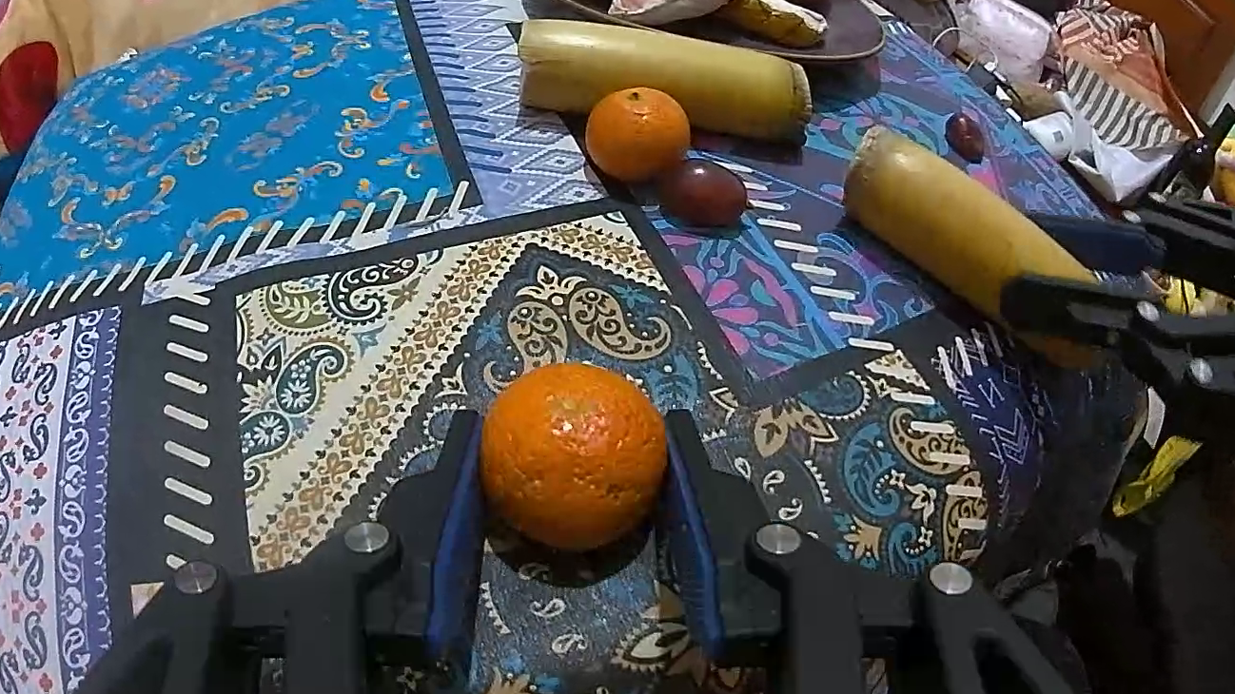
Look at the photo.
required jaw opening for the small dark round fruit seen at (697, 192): 28 mm
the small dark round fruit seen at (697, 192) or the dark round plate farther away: the dark round plate
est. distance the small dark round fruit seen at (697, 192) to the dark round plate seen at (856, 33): 184 mm
